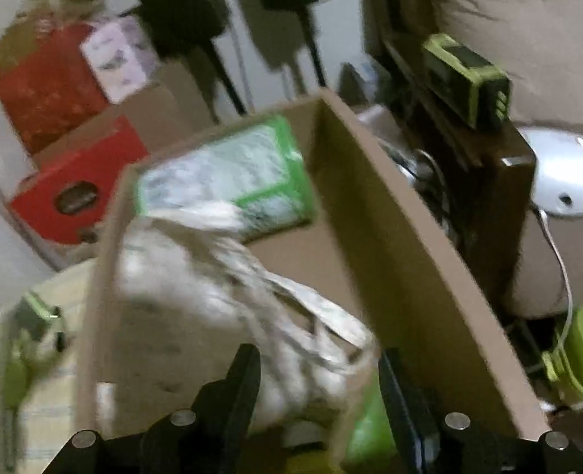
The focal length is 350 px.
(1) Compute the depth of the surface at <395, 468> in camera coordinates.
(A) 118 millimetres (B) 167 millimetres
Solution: B
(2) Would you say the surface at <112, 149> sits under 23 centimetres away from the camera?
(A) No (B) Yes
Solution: A
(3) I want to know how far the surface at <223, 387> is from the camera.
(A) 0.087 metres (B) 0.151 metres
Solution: A
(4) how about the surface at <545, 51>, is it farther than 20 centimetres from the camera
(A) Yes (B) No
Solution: A
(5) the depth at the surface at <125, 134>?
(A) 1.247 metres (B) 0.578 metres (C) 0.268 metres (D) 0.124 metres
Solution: B
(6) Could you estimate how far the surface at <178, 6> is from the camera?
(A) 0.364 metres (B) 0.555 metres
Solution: B
